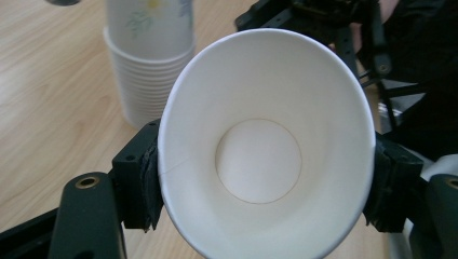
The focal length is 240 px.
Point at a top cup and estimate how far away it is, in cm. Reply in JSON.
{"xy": [150, 24], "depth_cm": 15.8}
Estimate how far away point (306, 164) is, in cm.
11.5
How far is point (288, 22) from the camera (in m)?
0.191
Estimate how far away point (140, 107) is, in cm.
22.5
